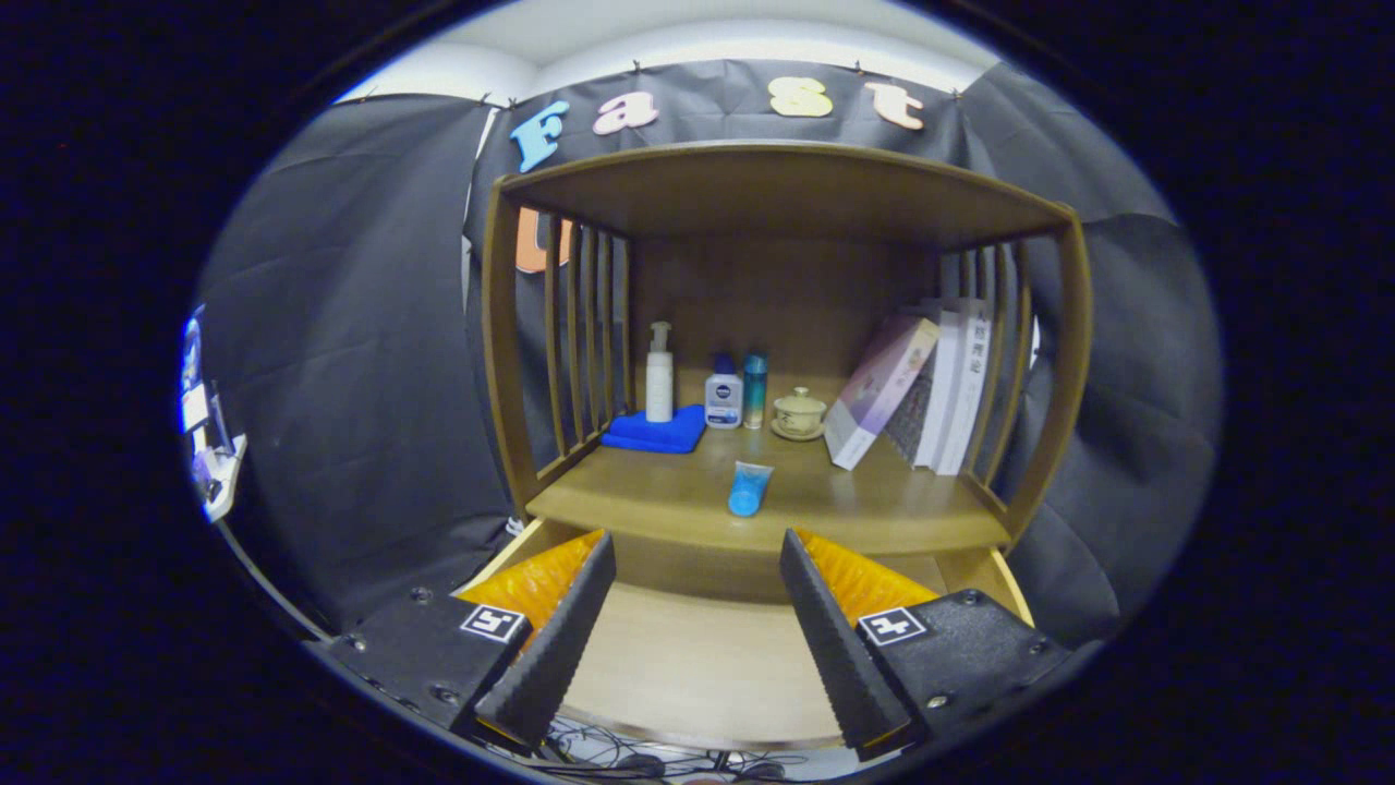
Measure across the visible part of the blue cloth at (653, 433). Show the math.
Real span ≈ 16.1 cm
Endpoints: (601, 440), (705, 427)
Apparent span = √((705 − 601)² + (440 − 427)²) = 105 px
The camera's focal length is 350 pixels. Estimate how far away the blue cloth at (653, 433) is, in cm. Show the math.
Distance = focal length × real span / apparent span = 350 × 16.1 / 105 = 53.7 cm
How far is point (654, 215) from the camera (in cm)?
41.0
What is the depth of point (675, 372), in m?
0.612
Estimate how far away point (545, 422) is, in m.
1.099
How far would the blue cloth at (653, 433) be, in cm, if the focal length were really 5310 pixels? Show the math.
Distance = focal length × real span / apparent span = 5310 × 16.1 / 105 = 814.2 cm
